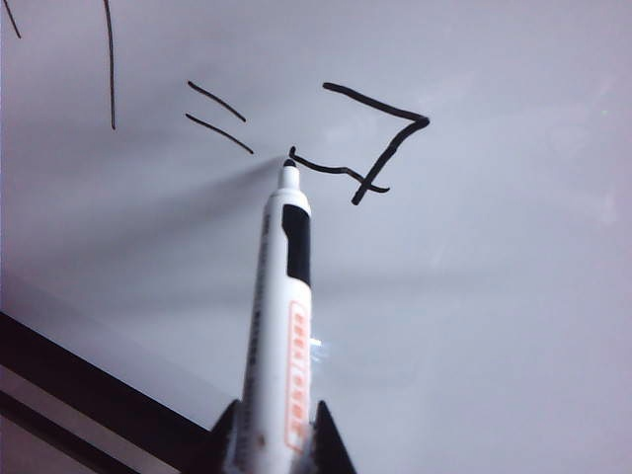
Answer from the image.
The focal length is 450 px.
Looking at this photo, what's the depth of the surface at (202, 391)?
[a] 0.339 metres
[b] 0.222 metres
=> [a] 0.339 metres
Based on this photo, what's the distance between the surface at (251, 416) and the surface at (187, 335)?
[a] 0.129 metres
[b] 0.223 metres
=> [b] 0.223 metres
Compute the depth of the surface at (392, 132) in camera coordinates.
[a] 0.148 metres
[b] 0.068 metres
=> [a] 0.148 metres
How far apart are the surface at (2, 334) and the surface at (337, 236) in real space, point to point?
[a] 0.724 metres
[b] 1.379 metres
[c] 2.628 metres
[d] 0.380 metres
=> [d] 0.380 metres
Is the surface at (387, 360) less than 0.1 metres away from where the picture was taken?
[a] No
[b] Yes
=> [a] No
